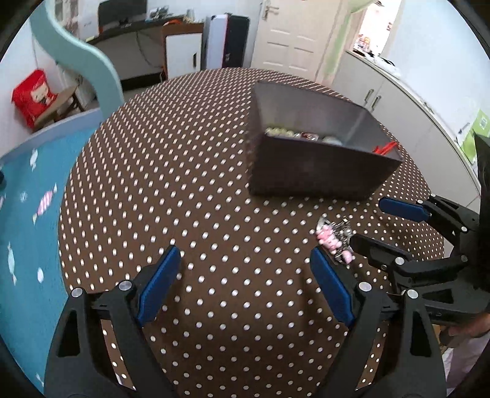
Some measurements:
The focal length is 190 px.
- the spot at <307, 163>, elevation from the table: 1.9in
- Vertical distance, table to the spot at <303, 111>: 1.5in
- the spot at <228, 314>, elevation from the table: 0.0in
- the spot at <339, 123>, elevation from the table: 1.4in
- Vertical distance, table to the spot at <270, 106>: 1.6in
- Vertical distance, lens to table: 5.5in
